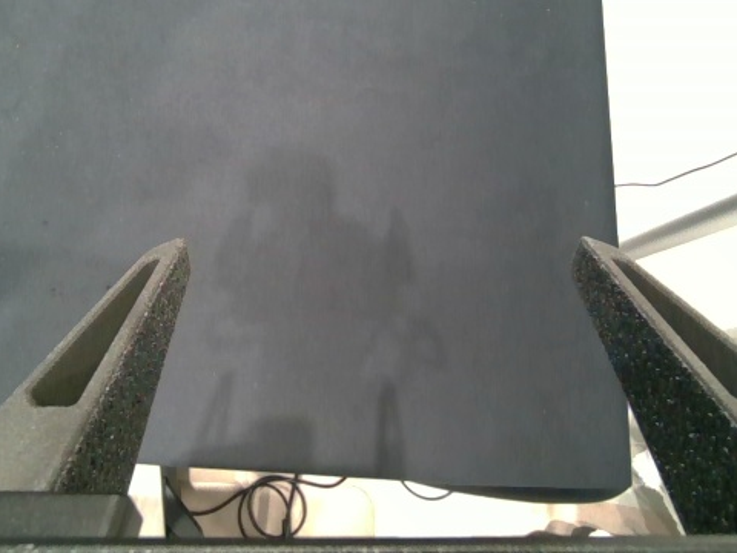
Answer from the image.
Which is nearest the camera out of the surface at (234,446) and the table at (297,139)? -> The surface at (234,446) is closer.
